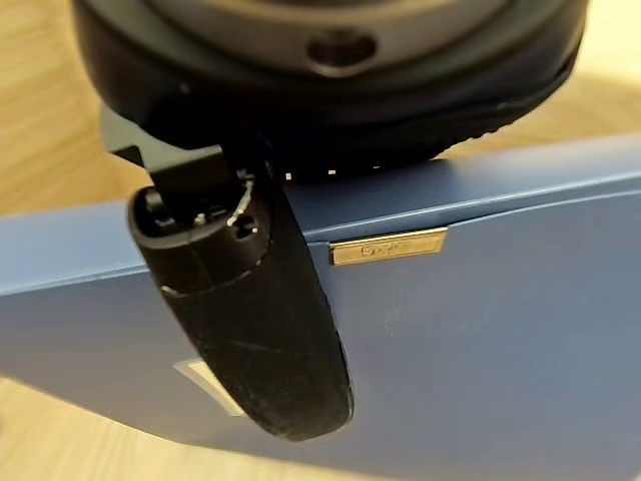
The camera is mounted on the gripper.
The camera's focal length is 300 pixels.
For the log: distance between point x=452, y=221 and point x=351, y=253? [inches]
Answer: It comes to 1.1 inches.
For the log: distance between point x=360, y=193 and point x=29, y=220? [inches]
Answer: It comes to 4.6 inches.
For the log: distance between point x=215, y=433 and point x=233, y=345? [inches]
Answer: It comes to 7.6 inches.
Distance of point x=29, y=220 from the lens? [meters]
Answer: Point x=29, y=220 sits about 0.108 meters away.
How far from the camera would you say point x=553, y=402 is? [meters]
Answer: About 0.148 meters.
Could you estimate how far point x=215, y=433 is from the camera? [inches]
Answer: Approximately 8.8 inches.
